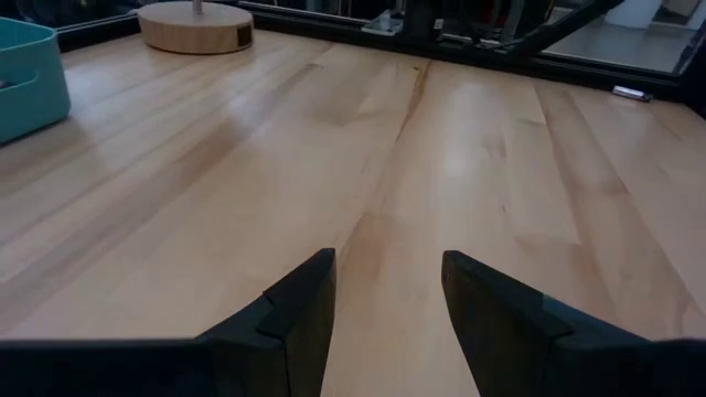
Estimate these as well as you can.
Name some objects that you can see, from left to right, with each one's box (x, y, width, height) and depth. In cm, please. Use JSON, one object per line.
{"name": "teal plastic bin", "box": [0, 18, 71, 125], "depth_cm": 24.6}
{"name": "round wooden base", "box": [138, 1, 115, 53], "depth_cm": 41.2}
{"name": "small silver object", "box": [612, 86, 41, 17], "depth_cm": 46.1}

